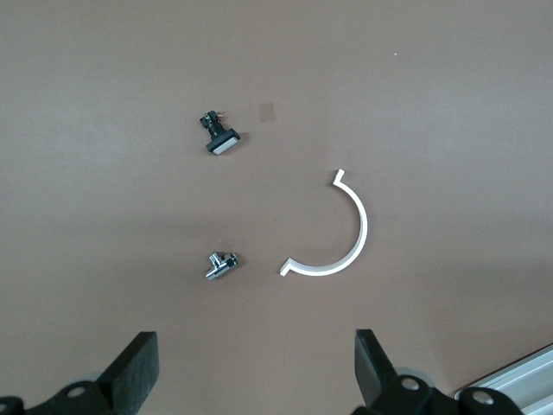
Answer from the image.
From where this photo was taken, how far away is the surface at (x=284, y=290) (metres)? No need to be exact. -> 0.56 m
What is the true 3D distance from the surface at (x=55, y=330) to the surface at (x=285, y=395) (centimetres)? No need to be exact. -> 43 cm
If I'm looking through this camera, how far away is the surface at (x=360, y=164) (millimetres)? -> 527 mm
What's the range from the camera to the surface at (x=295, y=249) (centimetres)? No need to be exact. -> 55 cm
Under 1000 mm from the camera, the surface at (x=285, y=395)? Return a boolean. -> true
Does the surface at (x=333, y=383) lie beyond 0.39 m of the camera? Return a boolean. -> true
